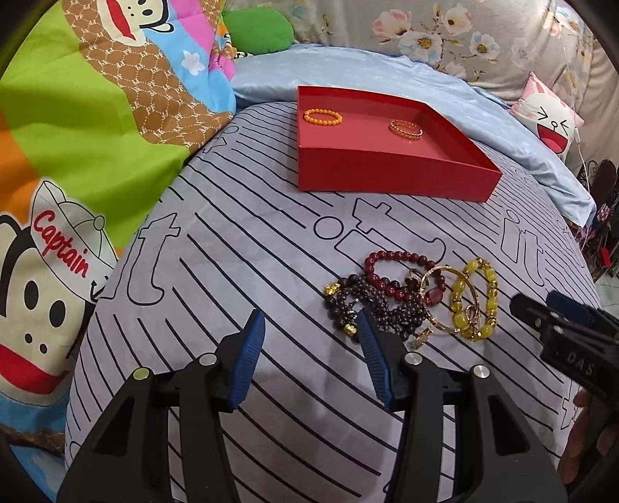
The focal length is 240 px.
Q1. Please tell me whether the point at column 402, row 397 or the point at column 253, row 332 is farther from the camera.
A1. the point at column 253, row 332

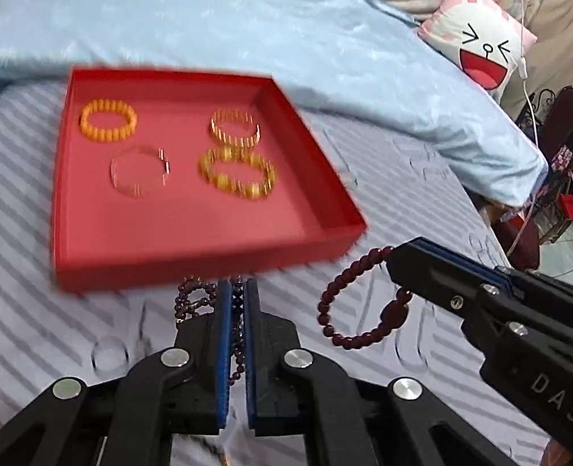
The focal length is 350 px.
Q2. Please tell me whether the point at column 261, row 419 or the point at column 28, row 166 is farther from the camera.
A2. the point at column 28, row 166

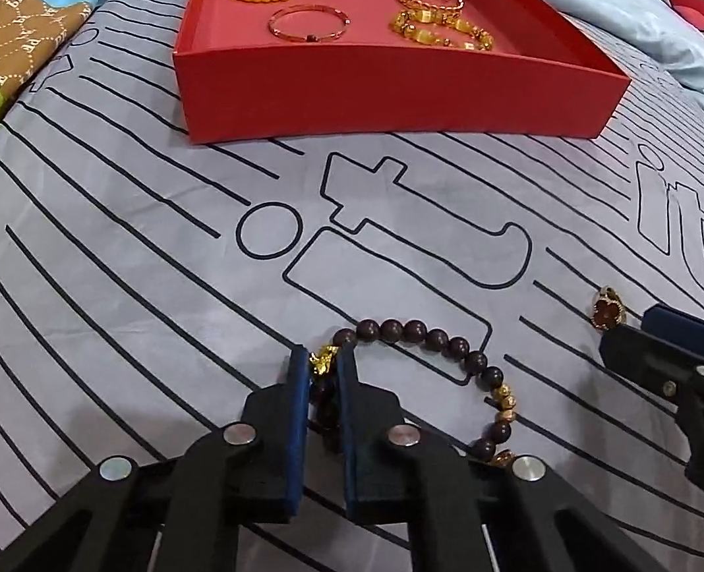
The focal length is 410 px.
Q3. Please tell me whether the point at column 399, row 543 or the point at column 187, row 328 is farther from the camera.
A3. the point at column 187, row 328

